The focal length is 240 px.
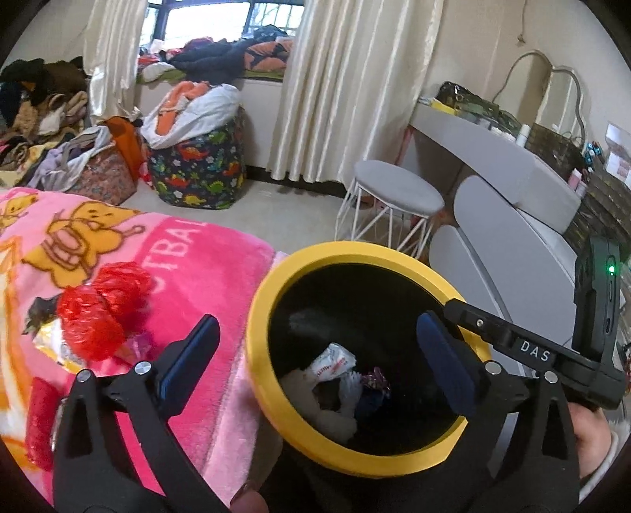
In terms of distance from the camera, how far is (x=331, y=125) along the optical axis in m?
1.143

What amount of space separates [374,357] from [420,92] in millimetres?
1308

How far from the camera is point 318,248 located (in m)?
0.292

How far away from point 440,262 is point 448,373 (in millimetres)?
785

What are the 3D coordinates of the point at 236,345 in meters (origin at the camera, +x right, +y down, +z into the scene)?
(-0.077, 0.091, 0.213)

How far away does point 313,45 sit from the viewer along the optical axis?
845mm

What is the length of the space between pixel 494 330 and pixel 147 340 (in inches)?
10.74

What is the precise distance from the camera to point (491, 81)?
910mm

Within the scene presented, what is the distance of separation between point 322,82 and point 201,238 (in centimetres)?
107.7

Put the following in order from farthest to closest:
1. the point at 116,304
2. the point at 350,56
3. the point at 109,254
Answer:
the point at 350,56 > the point at 109,254 > the point at 116,304

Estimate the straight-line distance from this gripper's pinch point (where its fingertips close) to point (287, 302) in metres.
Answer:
0.135

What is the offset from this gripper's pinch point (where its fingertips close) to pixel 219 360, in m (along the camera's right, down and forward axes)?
(-0.088, 0.066, 0.065)

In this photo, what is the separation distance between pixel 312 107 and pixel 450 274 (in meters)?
0.986

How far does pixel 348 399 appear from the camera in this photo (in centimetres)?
34.1

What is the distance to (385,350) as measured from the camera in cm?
37.5

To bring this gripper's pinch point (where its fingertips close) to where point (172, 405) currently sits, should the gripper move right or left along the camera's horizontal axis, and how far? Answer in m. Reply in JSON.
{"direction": "left", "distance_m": 0.049}

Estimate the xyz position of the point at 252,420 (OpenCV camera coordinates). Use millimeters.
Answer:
(-56, 150, 173)

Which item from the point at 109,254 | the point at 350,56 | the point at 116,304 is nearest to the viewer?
the point at 116,304

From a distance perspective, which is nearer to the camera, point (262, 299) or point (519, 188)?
point (262, 299)

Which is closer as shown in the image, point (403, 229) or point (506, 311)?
point (506, 311)

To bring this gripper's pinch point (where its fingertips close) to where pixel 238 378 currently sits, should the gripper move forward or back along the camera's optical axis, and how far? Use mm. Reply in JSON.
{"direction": "forward", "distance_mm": 62}

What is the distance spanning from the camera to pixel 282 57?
1014 millimetres

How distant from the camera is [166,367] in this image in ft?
0.220

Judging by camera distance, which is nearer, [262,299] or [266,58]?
[262,299]

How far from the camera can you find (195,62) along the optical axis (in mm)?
964

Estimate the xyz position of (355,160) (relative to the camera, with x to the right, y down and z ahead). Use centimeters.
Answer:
(22.3, -50.8, 127.6)

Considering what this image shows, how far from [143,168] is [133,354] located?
161.3 centimetres
